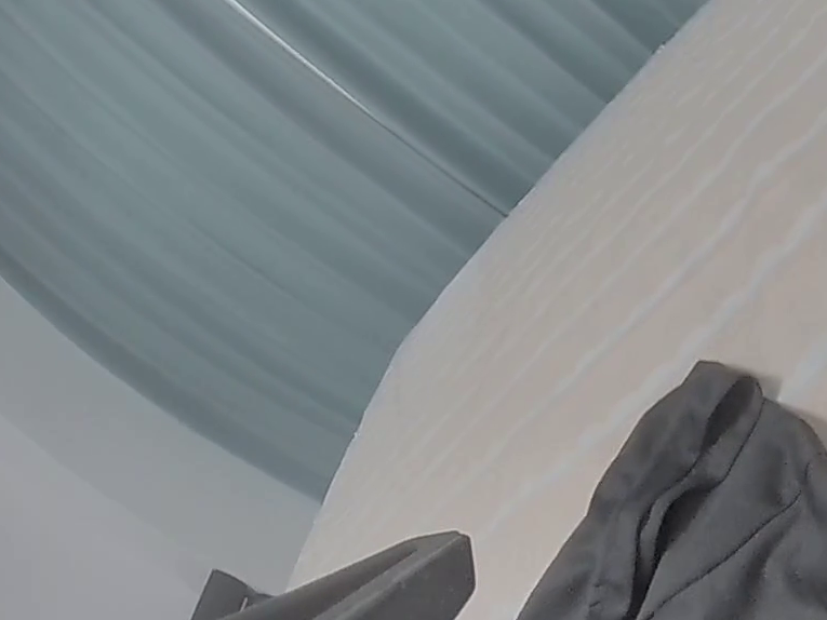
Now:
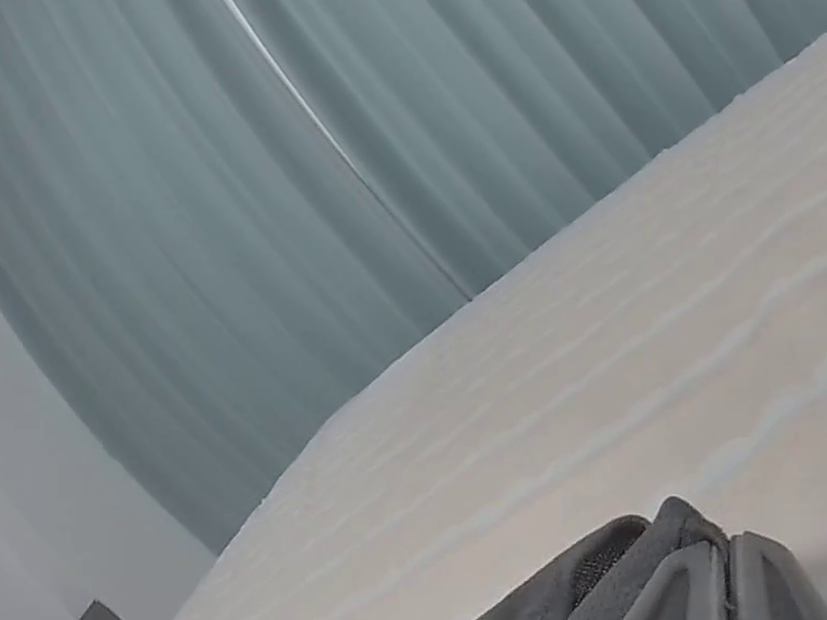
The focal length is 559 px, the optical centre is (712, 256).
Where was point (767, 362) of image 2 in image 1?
[755, 232]
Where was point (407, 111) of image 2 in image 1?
[412, 53]
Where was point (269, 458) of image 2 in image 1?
[349, 399]
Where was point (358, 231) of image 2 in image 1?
[389, 174]
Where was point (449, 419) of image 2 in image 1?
[516, 321]
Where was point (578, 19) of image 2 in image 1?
out of view
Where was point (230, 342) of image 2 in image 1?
[292, 302]
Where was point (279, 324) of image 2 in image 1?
[334, 275]
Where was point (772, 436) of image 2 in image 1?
[759, 285]
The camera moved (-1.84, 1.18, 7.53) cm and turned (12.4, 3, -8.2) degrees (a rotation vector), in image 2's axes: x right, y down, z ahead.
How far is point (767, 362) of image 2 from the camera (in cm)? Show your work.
Same point in image 1: (755, 232)
Lens distortion: small
With the camera's turn undone = (755, 232) rotated by (-12.4, -3, 8.2) degrees = (720, 358)
Parallax in x = 720 - 767 = -47 px
Pixels from centre = 720 - 712 = 8 px
Depth = (focal length × move right - pixels from centre × move ahead) / parallax = (559 × (-1.84) - 8 × 7.53) / (-47) = (-1028.56 - 60.24) / (-47) = -1088.8 / (-47) = 23.2 cm
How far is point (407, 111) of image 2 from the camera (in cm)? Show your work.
Same point in image 1: (412, 53)
Lens distortion: too large to triangulate
Estimated depth ≈ 122.5 cm
